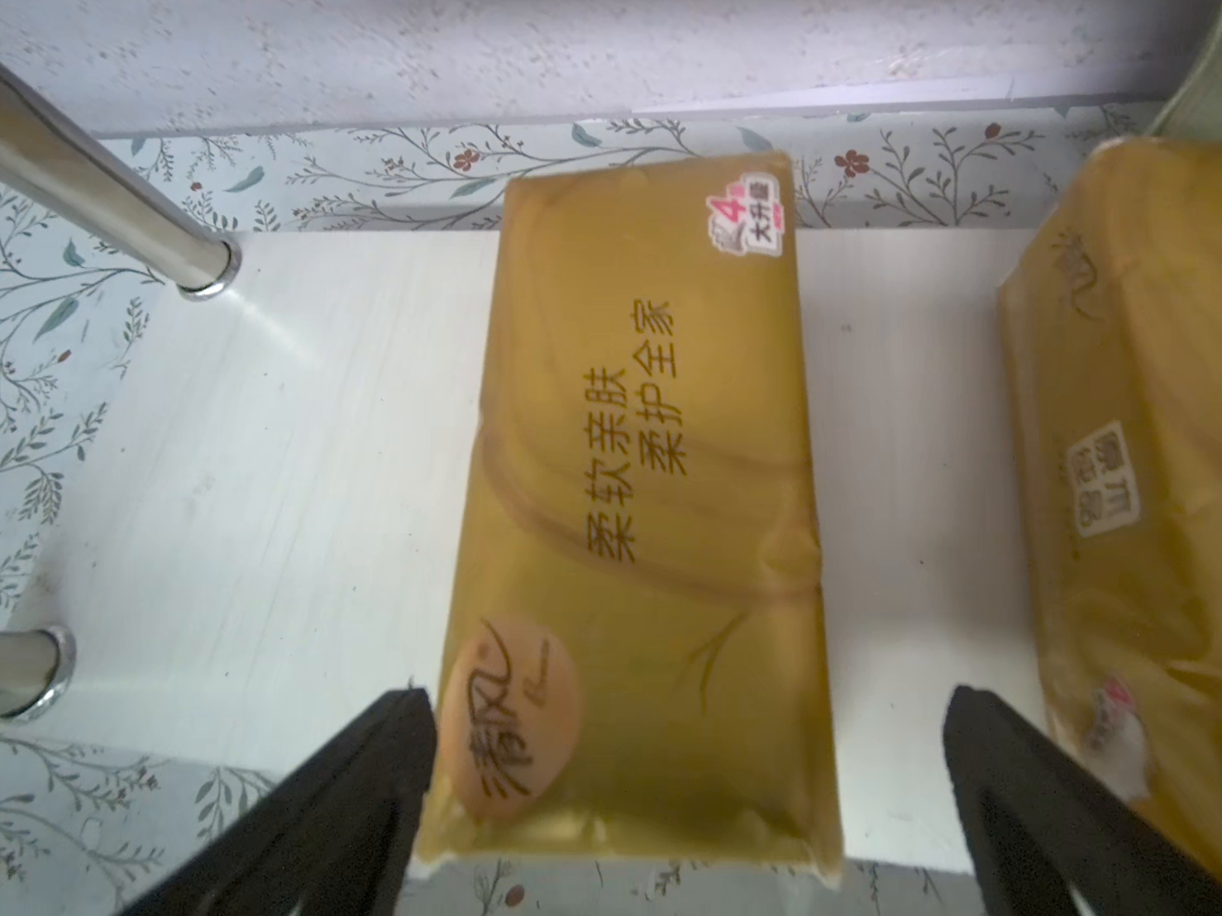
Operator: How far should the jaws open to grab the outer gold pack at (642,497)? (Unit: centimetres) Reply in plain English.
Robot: A gripper closing on the outer gold pack at (642,497) needs an opening of about 7.8 centimetres.
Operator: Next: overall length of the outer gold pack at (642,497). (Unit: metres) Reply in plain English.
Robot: Physically, the outer gold pack at (642,497) is about 0.147 metres in length.
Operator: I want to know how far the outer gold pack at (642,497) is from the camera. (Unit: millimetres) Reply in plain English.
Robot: The z-distance from the camera to the outer gold pack at (642,497) is 117 millimetres.
